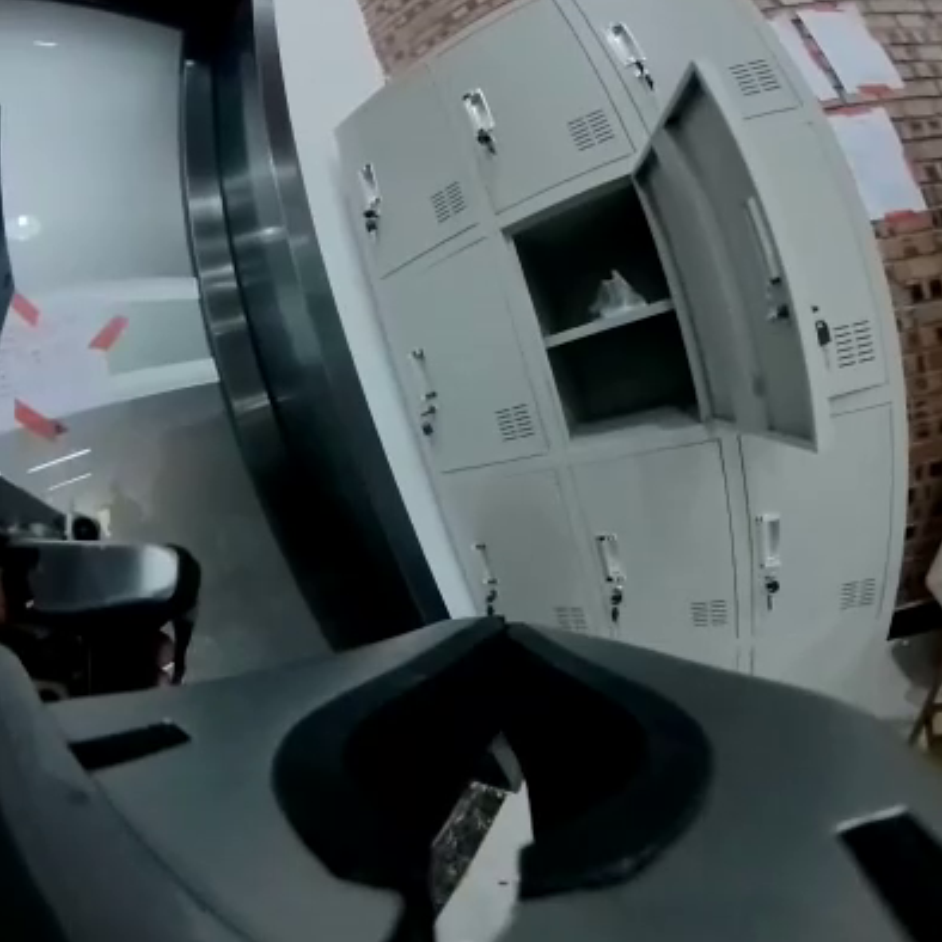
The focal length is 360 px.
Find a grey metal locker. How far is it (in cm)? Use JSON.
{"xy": [460, 369], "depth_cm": 72.0}
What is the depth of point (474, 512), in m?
0.80
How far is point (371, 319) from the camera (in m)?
0.78
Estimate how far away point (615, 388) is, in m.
0.99
